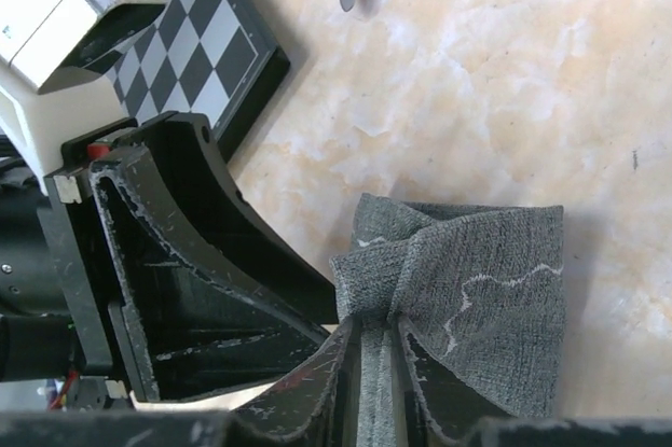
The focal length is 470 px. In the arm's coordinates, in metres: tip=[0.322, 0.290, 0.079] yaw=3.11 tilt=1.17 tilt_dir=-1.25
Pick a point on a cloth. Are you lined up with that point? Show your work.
Cloth: pixel (447, 264)
Spot straight below the gripper: (386, 326)
Gap right in the image ~ 0.016 m
Gap up in the image ~ 0.021 m
Image right, in the arm's axes = (cos(yaw), sin(yaw)) = (cos(3.11), sin(3.11)) = (-1.000, 0.032)
Image up, in the arm's axes = (-sin(yaw), cos(yaw)) = (-0.032, -1.000)
Move = gap right * image right + gap up * image up = 0.016 * (-1.000, 0.032) + 0.021 * (-0.032, -1.000) = (-0.017, -0.020) m
Goal = tip + move = (0.322, 0.290) + (-0.017, -0.020) = (0.305, 0.270) m
Distance to move = sqrt((-0.017)**2 + (-0.020)**2) = 0.026 m
Lined up (within 0.02 m)? 0.026 >= 0.02, so no
